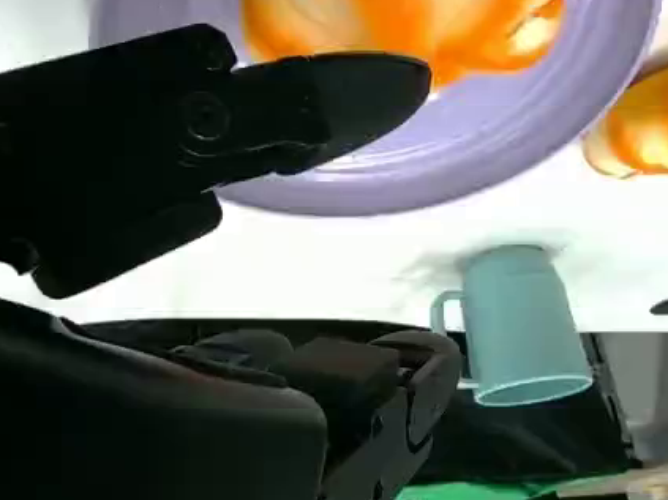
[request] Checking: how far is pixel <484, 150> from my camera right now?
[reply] 29.0 cm
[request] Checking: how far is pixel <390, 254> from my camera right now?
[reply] 41.5 cm
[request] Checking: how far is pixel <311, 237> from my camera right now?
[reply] 38.5 cm
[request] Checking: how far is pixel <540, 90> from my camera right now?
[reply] 26.0 cm
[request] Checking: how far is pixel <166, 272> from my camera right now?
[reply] 41.0 cm
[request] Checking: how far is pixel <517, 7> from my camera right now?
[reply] 17.7 cm
